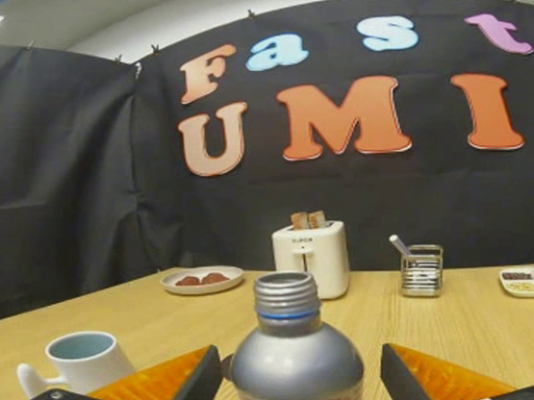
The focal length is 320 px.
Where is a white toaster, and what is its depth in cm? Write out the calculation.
Location: (312, 257)
Edge pixels: (276, 266), (347, 258)
Apparent span = sqrt((347 - 276)^2 + (266 - 258)^2) = 71 px
Actual span ≈ 14.4 cm
Distance from the camera = focal length * actual span / apparent span = 320 * 14.4 / 71 = 64.9 cm
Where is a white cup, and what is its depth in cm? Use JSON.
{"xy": [82, 361], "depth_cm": 21.9}
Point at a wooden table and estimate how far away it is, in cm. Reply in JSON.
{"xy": [532, 345], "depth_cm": 29.9}
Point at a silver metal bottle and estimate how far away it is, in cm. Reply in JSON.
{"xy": [296, 374], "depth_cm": 14.4}
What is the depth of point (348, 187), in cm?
88.6
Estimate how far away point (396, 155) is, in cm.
81.5
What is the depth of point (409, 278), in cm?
57.1
